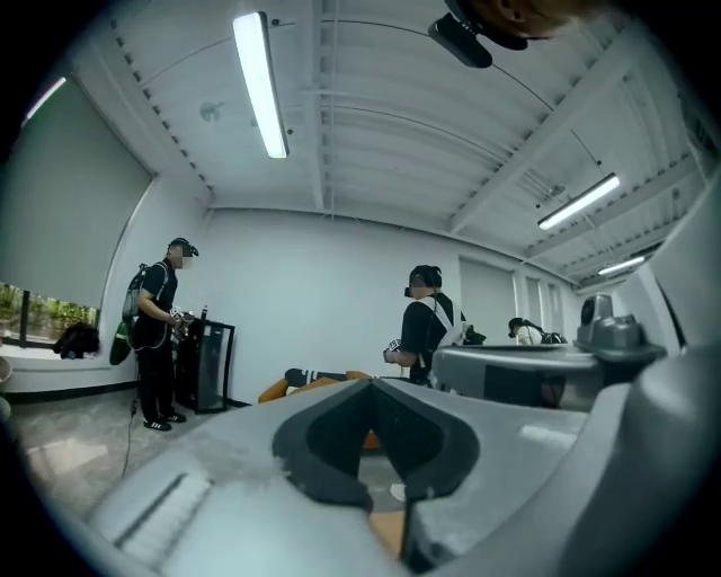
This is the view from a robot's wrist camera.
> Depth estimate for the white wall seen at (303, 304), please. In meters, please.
1.922 meters or so.
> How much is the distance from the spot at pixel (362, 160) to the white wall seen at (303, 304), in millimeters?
approx 1728 millimeters
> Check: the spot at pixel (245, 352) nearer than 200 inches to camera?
yes
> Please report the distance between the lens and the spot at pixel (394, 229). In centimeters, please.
The camera is 229.4 centimeters from the spot at pixel (394, 229).
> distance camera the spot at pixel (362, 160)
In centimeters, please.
Roughly 149.4 centimeters.
